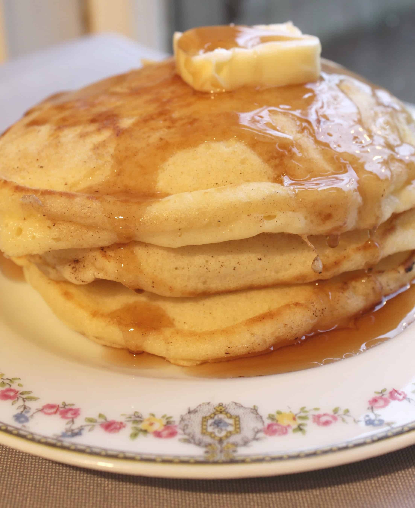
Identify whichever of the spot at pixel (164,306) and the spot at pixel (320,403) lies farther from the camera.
the spot at pixel (164,306)
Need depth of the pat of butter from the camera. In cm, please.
20.7 centimetres
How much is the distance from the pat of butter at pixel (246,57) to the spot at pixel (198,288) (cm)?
6.2 centimetres
